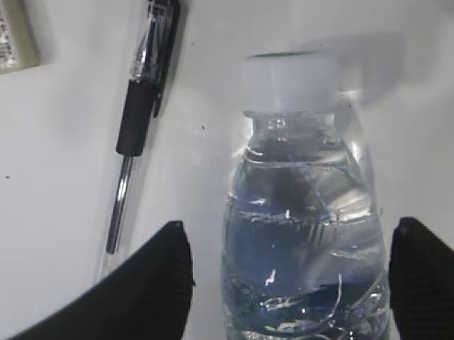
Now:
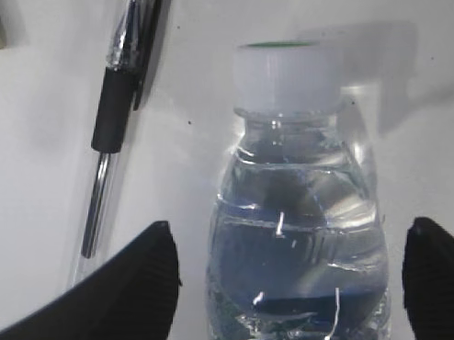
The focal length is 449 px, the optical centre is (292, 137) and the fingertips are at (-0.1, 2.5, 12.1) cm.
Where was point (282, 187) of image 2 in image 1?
[288, 183]
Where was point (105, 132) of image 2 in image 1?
[128, 137]
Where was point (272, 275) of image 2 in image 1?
[280, 264]
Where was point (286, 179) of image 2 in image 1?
[291, 176]
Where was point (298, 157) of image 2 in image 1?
[301, 156]
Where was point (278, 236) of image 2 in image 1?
[285, 228]
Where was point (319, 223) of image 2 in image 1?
[322, 216]
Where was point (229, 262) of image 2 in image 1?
[242, 253]
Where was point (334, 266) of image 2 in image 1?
[336, 255]
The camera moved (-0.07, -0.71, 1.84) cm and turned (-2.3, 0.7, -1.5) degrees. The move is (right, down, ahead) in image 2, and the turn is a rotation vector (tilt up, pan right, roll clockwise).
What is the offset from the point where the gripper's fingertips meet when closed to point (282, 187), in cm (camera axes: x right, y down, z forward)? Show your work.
Same point in image 1: (288, 183)
Lens distortion: small
With the camera's turn undone = (288, 183) rotated by (2.3, -0.7, 1.5) degrees = (282, 165)
Shift in y = 165 - 187 = -22 px
Pixels from centre = 165 - 137 = 28 px
Depth = (focal length * move down - pixels from centre * move ahead) / shift = (449 * (-0.71) - 28 * 1.84) / (-22) = (-318.79 - 51.52) / (-22) = -370.31 / (-22) = 16.8 cm
Right of the camera = (x - centre x) * depth / focal length = (282 - 292) * 16.8 / 449 = -0.4 cm
Down from the camera = (y - centre y) * depth / focal length = (187 - 137) * 16.8 / 449 = 1.9 cm
Offset = (right, down, depth) - fingertips = (-0.4, 1.9, 16.8) - (-0.1, 2.5, 12.1) = (-0.3, -0.6, 4.7) cm
Would closing now pinch that exact spot? no
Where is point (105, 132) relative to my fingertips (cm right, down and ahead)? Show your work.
Same point in image 1: (128, 137)
Lens distortion: small
With the camera's turn undone = (128, 137) rotated by (2.3, -0.7, 1.5) degrees = (122, 115)
Shift in x = 122 - 105 = 17 px
Pixels from centre = 122 - 292 = -170 px
Depth = (focal length * move right - pixels from centre * move ahead) / shift = (449 * (-0.07) - (-170) * 1.84) / 17 = (-31.43 - (-312.8)) / 17 = 281.37 / 17 = 16.6 cm
Right of the camera = (x - centre x) * depth / focal length = (105 - 292) * 16.6 / 449 = -6.9 cm
Down from the camera = (y - centre y) * depth / focal length = (132 - 137) * 16.6 / 449 = -0.2 cm
Offset = (right, down, depth) - fingertips = (-6.9, -0.2, 16.6) - (-0.1, 2.5, 12.1) = (-6.8, -2.7, 4.5) cm
Would closing now pinch that exact spot? no
